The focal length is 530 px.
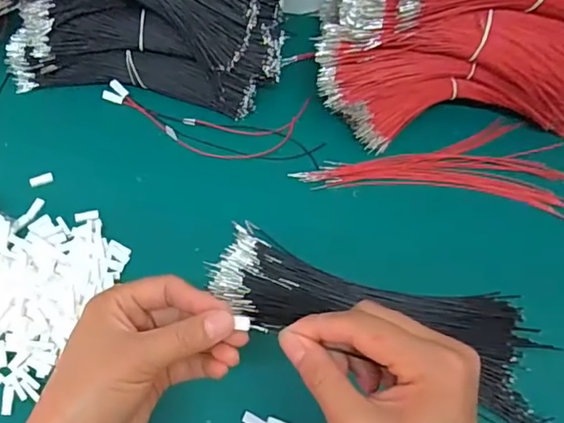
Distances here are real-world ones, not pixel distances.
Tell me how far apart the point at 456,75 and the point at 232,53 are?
200mm

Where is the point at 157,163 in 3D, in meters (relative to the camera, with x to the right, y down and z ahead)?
(-0.113, -0.043, 0.469)

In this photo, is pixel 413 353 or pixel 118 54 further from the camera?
pixel 118 54

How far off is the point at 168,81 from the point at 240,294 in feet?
0.710

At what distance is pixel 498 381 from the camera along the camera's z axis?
42.1 centimetres

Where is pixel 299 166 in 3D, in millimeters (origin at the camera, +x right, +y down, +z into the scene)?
(14, -41, 492)

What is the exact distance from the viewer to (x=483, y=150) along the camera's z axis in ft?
1.775

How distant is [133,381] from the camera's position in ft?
0.873

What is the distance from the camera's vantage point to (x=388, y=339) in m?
0.262

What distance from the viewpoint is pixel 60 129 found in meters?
0.474

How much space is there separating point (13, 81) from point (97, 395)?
1.184ft

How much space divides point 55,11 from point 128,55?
0.073 m

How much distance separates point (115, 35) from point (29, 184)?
0.157 metres

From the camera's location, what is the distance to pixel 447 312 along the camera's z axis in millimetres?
442

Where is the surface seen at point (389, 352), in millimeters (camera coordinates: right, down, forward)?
(49, 67, 260)

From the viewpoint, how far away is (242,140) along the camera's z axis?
498 millimetres

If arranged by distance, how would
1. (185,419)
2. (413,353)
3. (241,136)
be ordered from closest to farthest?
(413,353)
(185,419)
(241,136)

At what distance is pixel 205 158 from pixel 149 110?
75 millimetres

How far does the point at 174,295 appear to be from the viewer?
30.1 cm

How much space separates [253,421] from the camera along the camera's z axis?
37.3 cm

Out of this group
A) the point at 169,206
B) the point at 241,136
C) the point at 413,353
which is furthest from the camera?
the point at 241,136

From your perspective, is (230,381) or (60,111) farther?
(60,111)
